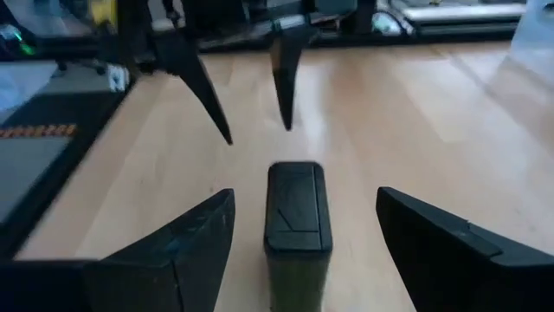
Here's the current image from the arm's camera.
The horizontal and vertical correction to target the box at pixel <298, 216> is 1 mm left and 14 mm down.
